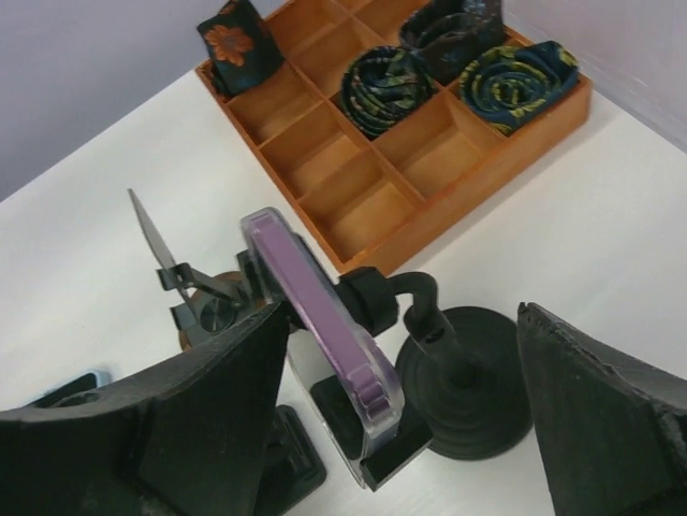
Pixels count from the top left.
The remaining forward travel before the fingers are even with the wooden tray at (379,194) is 245 millimeters.
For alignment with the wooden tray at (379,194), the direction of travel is left.
